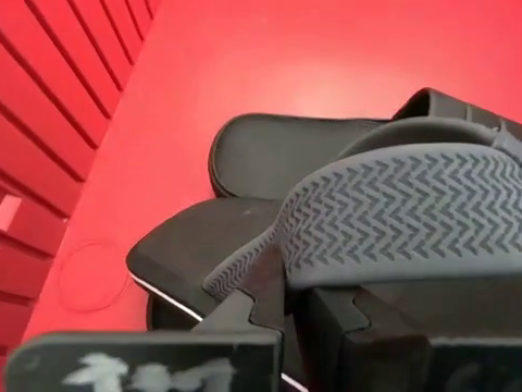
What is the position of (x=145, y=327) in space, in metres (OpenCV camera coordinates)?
(-0.078, 0.088, 0.233)

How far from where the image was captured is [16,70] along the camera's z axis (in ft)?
0.689

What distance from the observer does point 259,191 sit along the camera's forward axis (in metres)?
0.243

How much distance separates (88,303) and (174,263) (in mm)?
100

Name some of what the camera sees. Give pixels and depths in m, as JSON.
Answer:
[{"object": "treaded underside", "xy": [413, 218], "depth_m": 0.082}]

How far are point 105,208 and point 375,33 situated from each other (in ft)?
0.929

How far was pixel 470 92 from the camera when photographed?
299 millimetres

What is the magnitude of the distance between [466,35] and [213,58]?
23.1 centimetres

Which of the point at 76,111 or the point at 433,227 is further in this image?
the point at 76,111

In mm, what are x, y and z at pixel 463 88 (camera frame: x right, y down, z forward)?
(172, -91, 301)

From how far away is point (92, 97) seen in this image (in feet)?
0.924

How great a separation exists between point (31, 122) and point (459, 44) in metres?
0.354

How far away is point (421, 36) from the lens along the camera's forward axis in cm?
32.4

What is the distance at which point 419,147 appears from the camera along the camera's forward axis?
85 mm

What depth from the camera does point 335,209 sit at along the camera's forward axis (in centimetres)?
8.7

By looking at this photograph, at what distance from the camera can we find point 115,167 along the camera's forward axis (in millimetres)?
281

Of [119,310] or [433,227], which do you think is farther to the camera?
[119,310]

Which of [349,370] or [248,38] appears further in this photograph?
[248,38]
